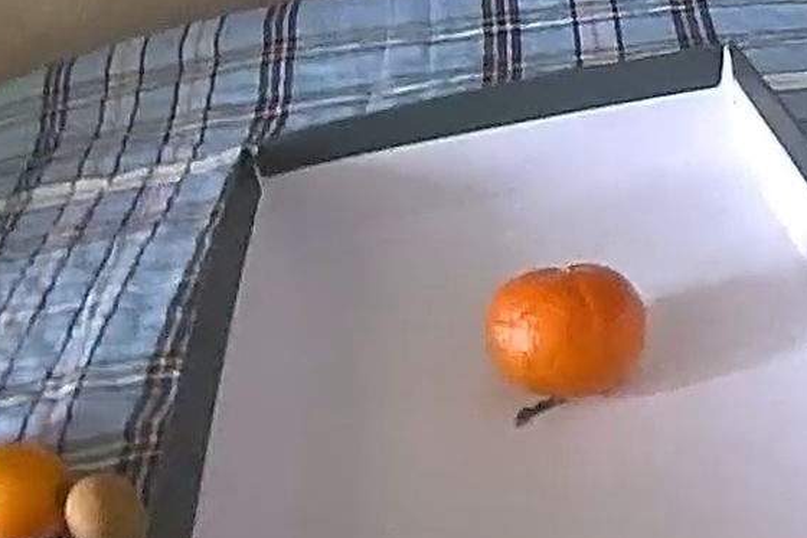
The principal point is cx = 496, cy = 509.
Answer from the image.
Tell me the x, y and z of the tangerine as seen from the camera, in m, with x right, y down, z forward.
Answer: (0.009, -0.019, 0.263)
